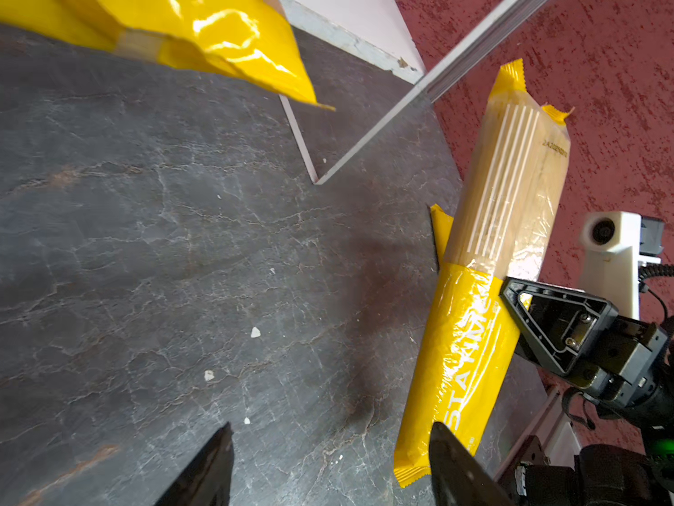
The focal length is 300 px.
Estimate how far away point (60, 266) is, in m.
0.189
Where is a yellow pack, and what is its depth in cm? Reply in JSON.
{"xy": [494, 246], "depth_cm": 23.2}
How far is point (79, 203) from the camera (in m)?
0.207
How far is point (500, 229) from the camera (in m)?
0.232
